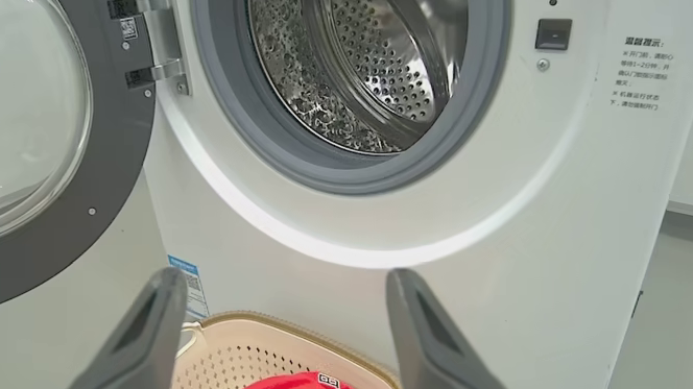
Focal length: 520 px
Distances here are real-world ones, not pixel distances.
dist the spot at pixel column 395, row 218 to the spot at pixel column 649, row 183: 8.1 inches
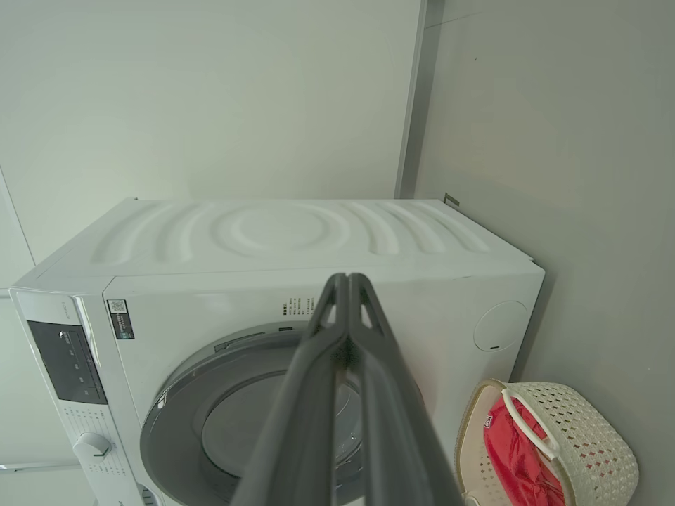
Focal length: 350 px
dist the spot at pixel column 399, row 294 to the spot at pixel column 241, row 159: 23.7 inches
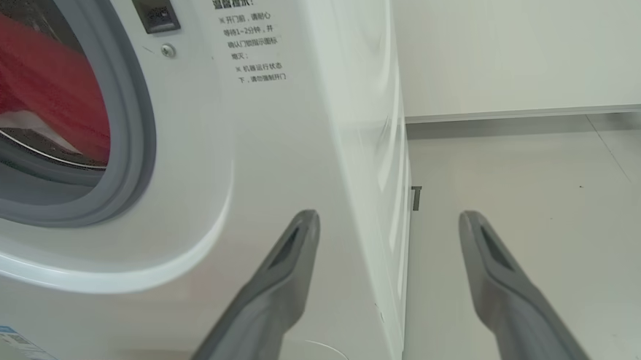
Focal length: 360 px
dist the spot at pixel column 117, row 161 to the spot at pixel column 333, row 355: 11.0 inches
